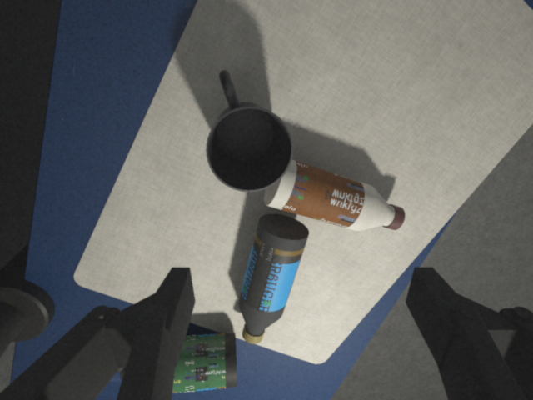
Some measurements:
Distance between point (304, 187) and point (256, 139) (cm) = 8.0
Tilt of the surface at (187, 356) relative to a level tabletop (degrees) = 64
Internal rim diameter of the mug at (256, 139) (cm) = 7.6
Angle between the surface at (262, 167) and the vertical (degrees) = 5
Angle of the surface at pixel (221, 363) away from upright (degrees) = 46
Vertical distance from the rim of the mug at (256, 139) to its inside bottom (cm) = 7.4
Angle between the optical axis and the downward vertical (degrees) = 26
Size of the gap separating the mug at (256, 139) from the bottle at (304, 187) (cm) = 0.8
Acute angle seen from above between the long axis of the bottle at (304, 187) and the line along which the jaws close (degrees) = 21
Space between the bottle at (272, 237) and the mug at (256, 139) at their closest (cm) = 6.3
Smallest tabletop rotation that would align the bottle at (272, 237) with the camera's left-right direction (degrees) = 77
